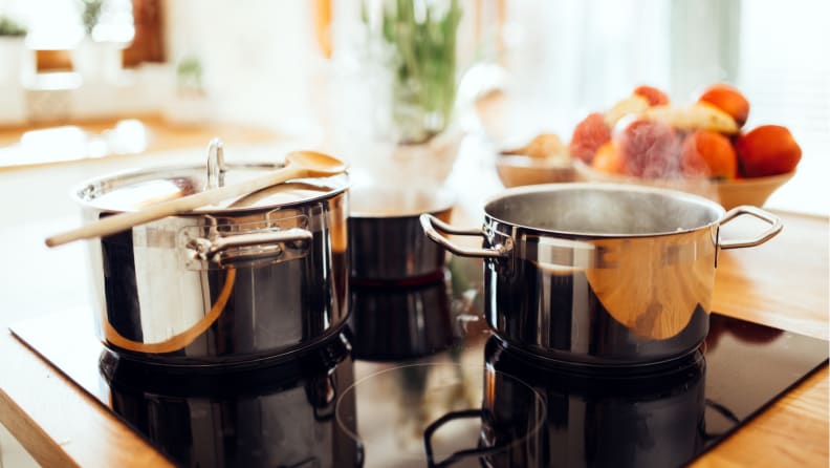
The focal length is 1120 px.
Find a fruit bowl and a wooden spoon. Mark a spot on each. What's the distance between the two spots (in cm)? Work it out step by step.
Fruit bowl: pixel (699, 186), depth: about 129.4 cm
Wooden spoon: pixel (208, 197), depth: about 96.1 cm
Difference across the image: about 50.8 cm
Depth difference = 129.4 - 96.1 = 33.3 cm
Straight-line distance = sqrt(difference across the image^2 + depth difference^2) = sqrt(50.8^2 + 33.3^2) = 60.7 cm
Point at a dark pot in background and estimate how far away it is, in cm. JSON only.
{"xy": [395, 234], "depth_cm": 121.8}
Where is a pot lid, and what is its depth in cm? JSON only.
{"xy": [202, 181], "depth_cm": 108.4}
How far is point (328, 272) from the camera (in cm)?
102.7
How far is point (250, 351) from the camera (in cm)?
98.1
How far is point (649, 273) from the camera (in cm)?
94.7
